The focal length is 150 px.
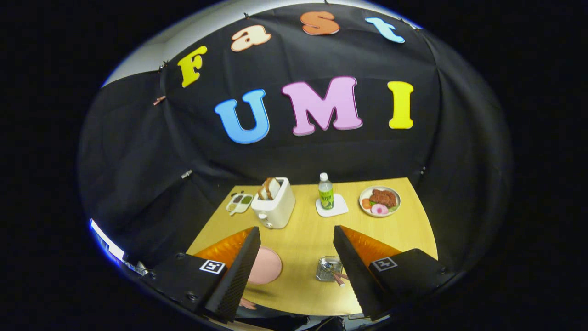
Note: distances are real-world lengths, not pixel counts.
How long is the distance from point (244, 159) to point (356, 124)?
0.72m

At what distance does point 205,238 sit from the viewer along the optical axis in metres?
0.64

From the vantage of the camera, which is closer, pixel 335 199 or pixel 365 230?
pixel 365 230

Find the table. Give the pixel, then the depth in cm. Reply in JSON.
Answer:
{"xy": [303, 239], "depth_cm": 56.6}

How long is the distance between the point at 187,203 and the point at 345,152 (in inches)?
50.06

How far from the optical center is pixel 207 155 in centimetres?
97.5

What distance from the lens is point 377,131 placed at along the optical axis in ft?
2.27

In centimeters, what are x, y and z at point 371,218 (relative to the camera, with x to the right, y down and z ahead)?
(31.3, 22.7, 56.5)

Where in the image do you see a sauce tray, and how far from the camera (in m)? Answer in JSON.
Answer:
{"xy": [240, 202], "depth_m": 0.870}

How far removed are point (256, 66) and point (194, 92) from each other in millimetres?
477

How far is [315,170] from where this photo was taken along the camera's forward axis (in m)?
0.91

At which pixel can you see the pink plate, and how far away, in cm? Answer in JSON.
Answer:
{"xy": [267, 266], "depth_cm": 46.2}

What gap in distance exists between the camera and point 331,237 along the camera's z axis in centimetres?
54.0

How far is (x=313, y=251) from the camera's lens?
0.50m

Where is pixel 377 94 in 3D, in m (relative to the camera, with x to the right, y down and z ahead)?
(0.389, -0.435, 0.570)

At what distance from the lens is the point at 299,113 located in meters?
0.71

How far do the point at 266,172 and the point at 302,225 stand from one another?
0.49 meters

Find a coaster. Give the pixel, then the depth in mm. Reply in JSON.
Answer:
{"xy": [340, 207], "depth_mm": 666}

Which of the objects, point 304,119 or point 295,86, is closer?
point 295,86

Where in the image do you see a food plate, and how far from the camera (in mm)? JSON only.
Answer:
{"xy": [379, 201], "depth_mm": 603}

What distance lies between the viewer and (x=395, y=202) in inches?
22.14

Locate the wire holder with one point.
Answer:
(329,269)

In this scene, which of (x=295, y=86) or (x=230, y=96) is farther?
(x=230, y=96)
